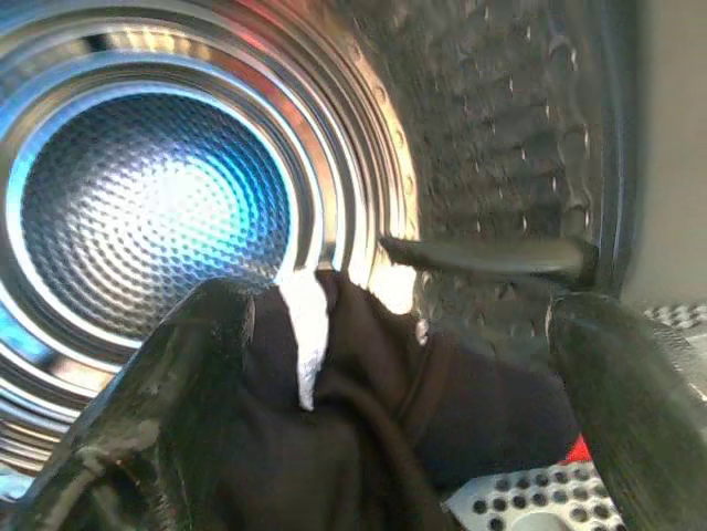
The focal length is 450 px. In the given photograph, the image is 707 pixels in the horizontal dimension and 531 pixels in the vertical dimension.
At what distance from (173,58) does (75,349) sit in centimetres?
35.6

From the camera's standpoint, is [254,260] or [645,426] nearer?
[645,426]

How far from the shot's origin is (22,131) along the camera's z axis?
0.476 metres

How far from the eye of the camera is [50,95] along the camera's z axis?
1.591 feet

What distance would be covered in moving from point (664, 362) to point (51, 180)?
59.5cm

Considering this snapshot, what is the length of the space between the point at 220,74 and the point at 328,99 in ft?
0.454

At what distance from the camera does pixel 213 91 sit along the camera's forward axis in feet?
1.857

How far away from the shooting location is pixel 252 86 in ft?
1.888

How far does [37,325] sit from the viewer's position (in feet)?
1.608

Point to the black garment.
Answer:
(365, 410)

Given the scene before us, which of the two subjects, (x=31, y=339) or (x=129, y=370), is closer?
(x=129, y=370)

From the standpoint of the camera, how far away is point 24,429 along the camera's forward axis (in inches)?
17.35

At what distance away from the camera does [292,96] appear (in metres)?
0.590

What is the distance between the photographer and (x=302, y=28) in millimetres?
535

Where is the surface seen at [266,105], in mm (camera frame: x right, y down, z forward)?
(-118, -207, 588)

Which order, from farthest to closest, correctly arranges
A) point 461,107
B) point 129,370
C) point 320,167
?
point 320,167, point 461,107, point 129,370

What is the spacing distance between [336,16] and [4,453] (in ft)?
1.867

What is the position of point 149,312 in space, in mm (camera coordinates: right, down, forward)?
(-255, 59, 550)
